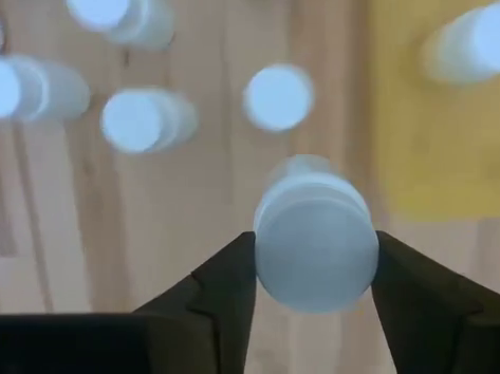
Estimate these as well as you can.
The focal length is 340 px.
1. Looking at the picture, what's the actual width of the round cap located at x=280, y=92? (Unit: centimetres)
The round cap located at x=280, y=92: about 3.9 centimetres.
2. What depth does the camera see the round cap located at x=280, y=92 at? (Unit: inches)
Estimated at 7.5 inches.
